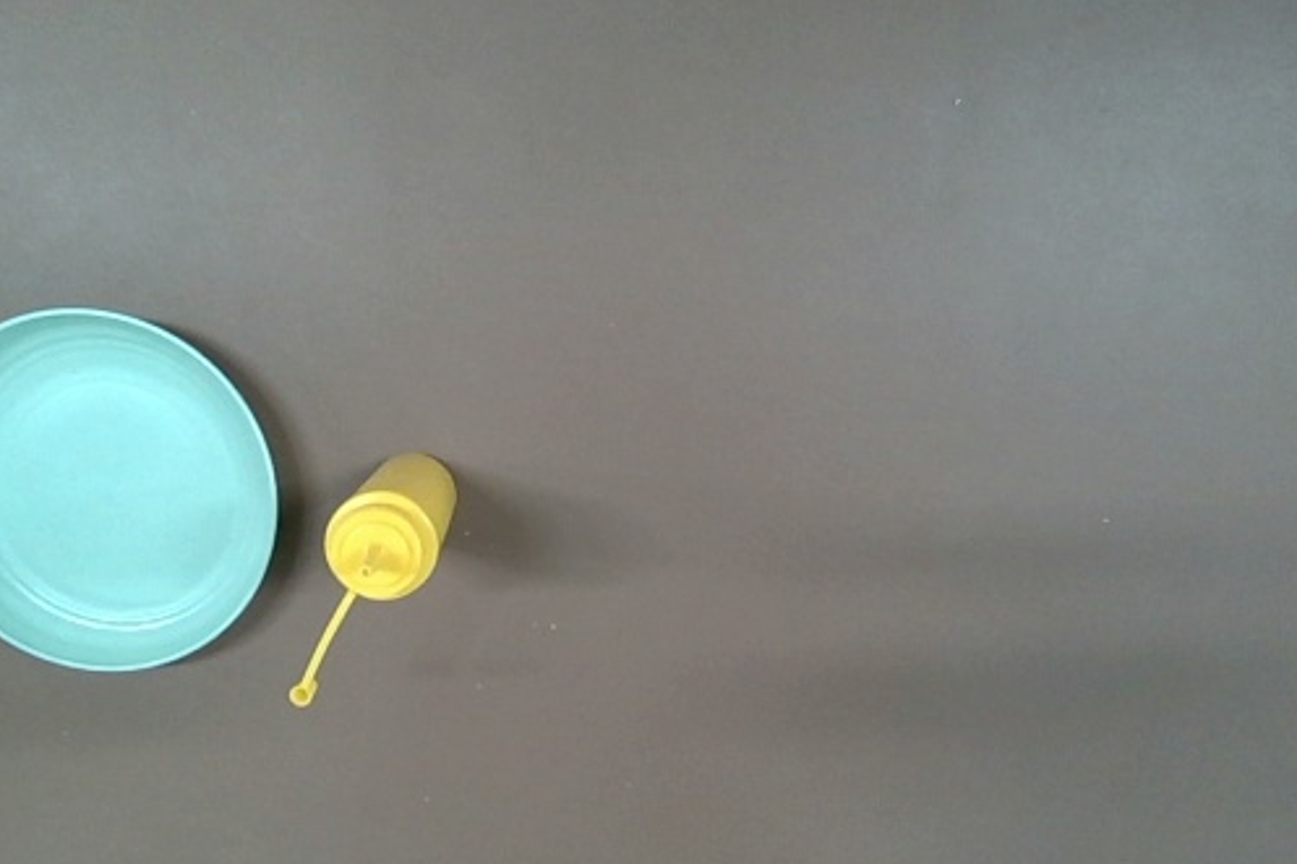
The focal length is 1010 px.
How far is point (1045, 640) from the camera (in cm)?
58.6
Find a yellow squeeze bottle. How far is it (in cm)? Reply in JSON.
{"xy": [387, 533], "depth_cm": 41.7}
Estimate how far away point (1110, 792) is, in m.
0.609
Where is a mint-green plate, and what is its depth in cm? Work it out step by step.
Location: (92, 476)
Opposite edges: (92, 311), (92, 669)
Apparent size = 669 - 311 = 358 px
Actual size ≈ 19.7 cm
Distance from the camera = focal length * actual size / apparent size = 1010 * 19.7 / 358 = 55.6 cm
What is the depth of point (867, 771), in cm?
60.5
